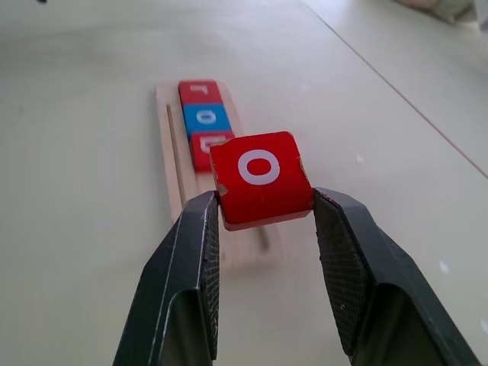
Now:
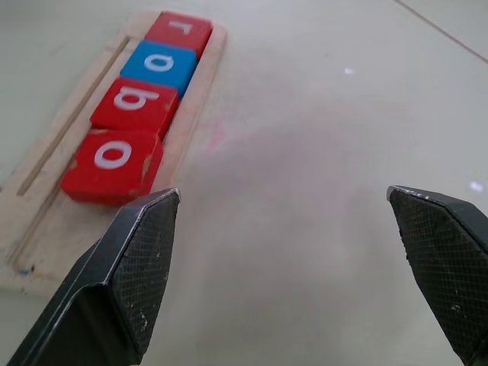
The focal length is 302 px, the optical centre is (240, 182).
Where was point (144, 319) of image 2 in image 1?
on the gripper
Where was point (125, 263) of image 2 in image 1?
on the gripper
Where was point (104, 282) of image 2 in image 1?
on the gripper
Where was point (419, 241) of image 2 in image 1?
on the gripper
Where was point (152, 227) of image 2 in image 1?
on the gripper
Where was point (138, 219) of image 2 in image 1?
on the gripper
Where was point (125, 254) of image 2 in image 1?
on the gripper
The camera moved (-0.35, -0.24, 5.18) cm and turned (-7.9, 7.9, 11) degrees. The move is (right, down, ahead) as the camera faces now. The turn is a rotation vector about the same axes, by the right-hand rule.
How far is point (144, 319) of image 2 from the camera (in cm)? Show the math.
In image 1: it moves with the camera, so can't triangulate
Estimated depth ≈ 6.9 cm
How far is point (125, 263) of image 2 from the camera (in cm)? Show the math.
In image 1: it moves with the camera, so can't triangulate
Estimated depth ≈ 6.2 cm
